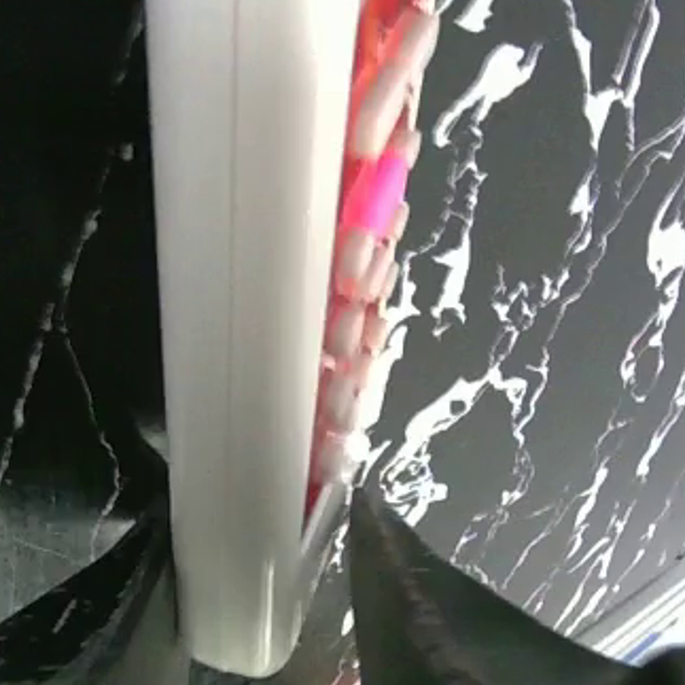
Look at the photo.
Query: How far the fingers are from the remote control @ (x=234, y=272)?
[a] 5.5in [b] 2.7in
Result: b
